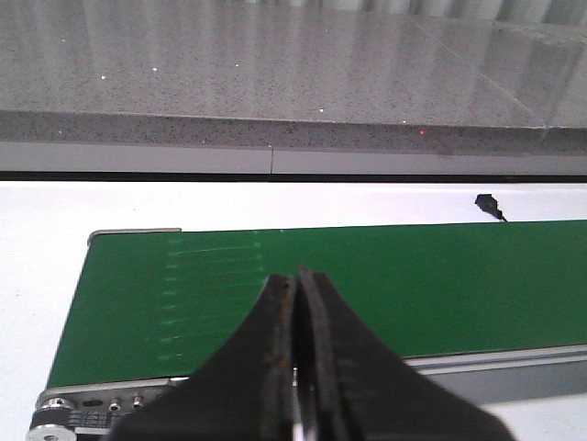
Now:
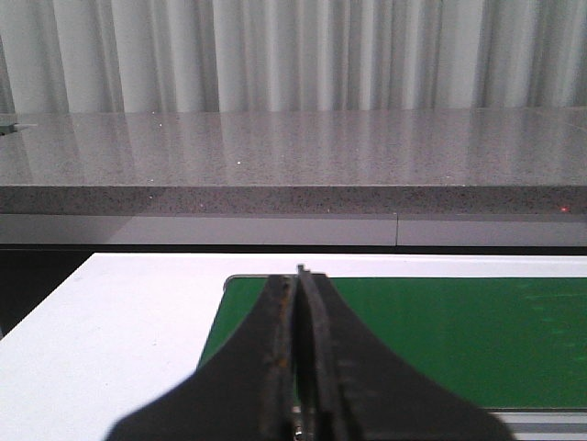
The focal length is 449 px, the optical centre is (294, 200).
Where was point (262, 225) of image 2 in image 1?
[133, 154]
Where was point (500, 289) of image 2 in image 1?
[349, 238]
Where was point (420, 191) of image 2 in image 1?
[294, 126]
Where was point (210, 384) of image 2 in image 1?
on the gripper
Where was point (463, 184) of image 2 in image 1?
[334, 120]
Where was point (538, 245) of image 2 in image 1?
[394, 174]
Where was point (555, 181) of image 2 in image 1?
[413, 119]
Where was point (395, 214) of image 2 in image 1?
[270, 147]
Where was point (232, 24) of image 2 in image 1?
out of view
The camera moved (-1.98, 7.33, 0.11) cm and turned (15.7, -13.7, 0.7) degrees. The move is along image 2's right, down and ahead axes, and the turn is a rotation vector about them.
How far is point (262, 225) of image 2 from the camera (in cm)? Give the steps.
In image 1: (133, 154)
Lens distortion: small
Without the rotation = (133, 154) rotated by (-15.7, 13.7, -0.7) degrees = (246, 279)
Disparity in y = 279 − 225 = 54 px
Pixels from centre = 279 − 200 = 79 px
Depth = (focal length × move down − pixels from centre × move ahead) / disparity = (449 × 7.33 − 79 × 0.11) / 54 = (3291.17 − 8.69) / 54 = 3282.48 / 54 = 60.8 cm
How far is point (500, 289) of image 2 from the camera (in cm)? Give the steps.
In image 1: (349, 238)
Lens distortion: small
Without the rotation = (349, 238) rotated by (-15.7, 13.7, -0.7) degrees = (473, 374)
Disparity in y = 374 − 289 = 85 px
Pixels from centre = 374 − 200 = 174 px
Depth = (focal length × move down − pixels from centre × move ahead) / disparity = (449 × 7.33 − 174 × 0.11) / 85 = (3291.17 − 19.14) / 85 = 3272.03 / 85 = 38.5 cm
